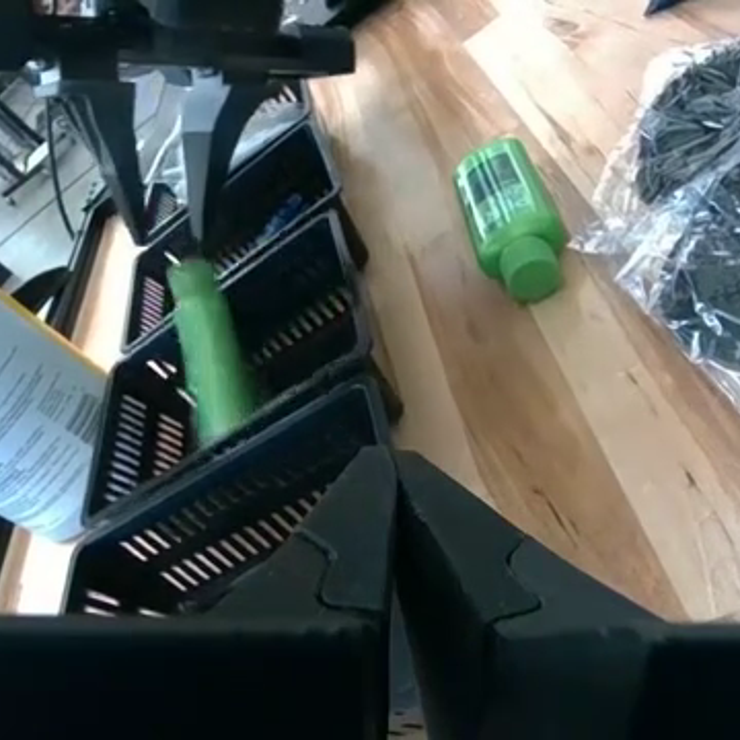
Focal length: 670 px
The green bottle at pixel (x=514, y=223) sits 0.28 metres from the camera.
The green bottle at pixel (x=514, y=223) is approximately 0.04 metres in width.
